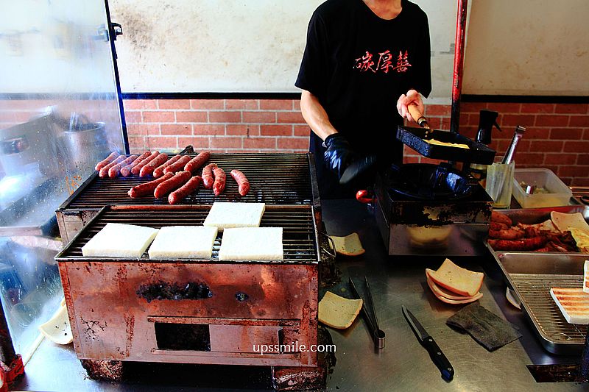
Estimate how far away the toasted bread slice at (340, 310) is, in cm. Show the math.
Endpoints: (318, 304), (359, 314)
True size ≈ 16.6 cm
Size in the image = sqrt((359 - 318)^2 + (314 - 304)^2) = 42 px
Focal length ≈ 440 px
Distance = focal length * true size / size in the image = 440 * 16.6 / 42 = 173.9 cm
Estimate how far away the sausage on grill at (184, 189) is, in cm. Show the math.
Endpoints: (168, 203), (201, 178)
True size ≈ 18.6 cm
Size in the image = sqrt((201 - 168)^2 + (203 - 178)^2) = 41 px
Distance = focal length * true size / size in the image = 440 * 18.6 / 41 = 199.6 cm
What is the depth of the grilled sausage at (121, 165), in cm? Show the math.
Endpoints: (109, 177), (134, 154)
True size ≈ 17.4 cm
Size in the image = sqrt((134 - 109)^2 + (177 - 154)^2) = 34 px
Distance = focal length * true size / size in the image = 440 * 17.4 / 34 = 225.2 cm
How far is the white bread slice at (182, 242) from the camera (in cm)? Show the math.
Endpoints: (152, 242), (214, 242)
True size ≈ 20.2 cm
Size in the image = 214 - 152 = 62 px
Distance = focal length * true size / size in the image = 440 * 20.2 / 62 = 143.4 cm
